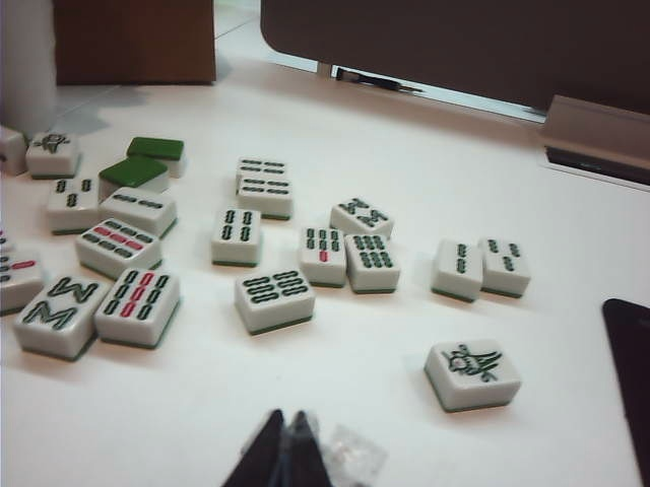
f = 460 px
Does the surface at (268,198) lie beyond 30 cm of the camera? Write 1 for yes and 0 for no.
1
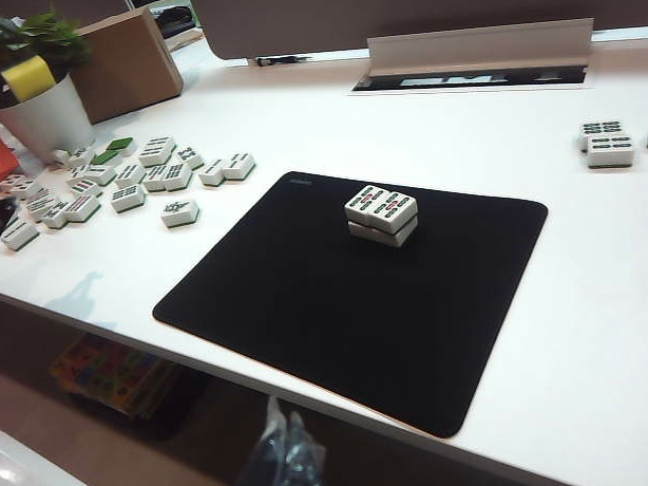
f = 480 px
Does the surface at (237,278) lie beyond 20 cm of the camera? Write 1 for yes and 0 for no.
1
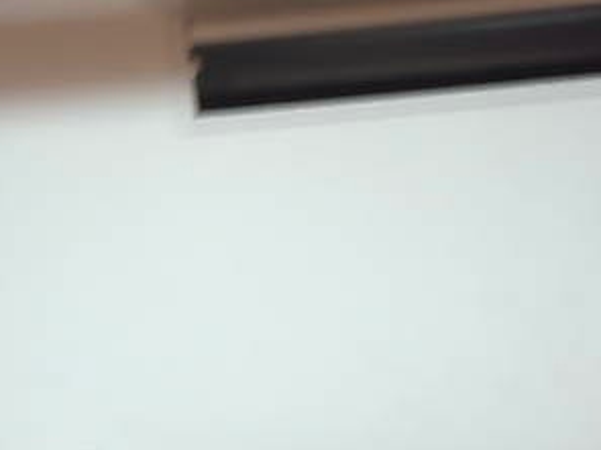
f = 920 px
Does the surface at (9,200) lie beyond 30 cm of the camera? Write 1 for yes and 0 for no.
1
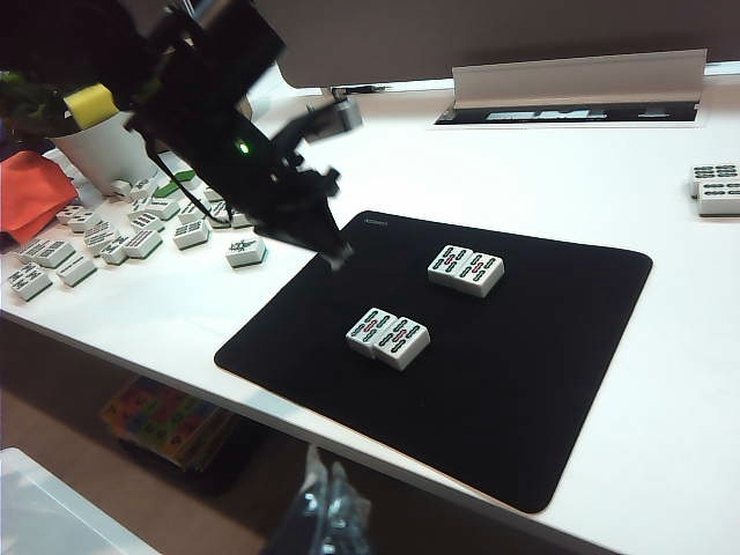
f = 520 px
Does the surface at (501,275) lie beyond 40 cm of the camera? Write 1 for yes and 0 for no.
1
